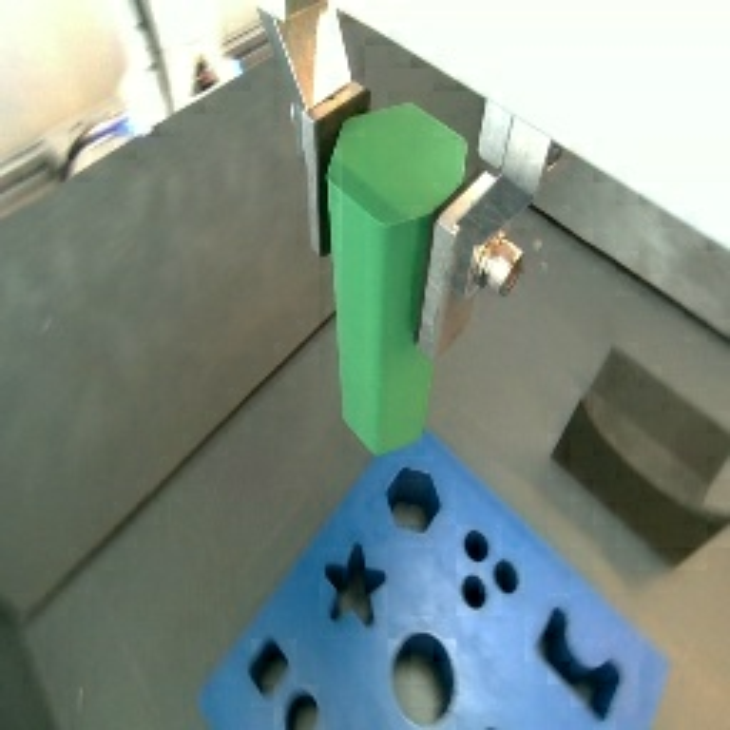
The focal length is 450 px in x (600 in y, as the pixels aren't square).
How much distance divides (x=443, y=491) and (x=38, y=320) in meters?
0.322

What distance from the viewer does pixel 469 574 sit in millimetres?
328

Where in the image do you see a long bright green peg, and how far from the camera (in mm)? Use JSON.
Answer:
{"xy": [389, 272], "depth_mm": 125}

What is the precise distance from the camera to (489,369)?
475mm

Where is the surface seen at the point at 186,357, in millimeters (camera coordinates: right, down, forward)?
(-157, -7, 412)

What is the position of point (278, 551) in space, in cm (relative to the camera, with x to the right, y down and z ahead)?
(-6.8, 12.0, 38.7)

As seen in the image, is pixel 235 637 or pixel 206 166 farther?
pixel 206 166

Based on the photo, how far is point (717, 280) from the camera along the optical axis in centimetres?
51.8

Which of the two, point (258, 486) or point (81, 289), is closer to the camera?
point (81, 289)

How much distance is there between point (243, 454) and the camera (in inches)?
16.94

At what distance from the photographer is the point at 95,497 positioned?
0.375m

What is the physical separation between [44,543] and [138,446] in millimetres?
87

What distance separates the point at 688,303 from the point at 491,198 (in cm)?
52.8

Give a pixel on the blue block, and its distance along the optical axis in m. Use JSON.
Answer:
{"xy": [440, 611], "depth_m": 0.316}

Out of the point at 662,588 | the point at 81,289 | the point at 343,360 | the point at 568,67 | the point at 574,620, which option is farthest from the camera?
the point at 662,588

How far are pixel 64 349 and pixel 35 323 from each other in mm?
24

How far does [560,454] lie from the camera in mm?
415

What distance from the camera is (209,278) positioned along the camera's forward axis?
1.364 ft

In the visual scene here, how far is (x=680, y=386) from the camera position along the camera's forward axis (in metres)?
0.462
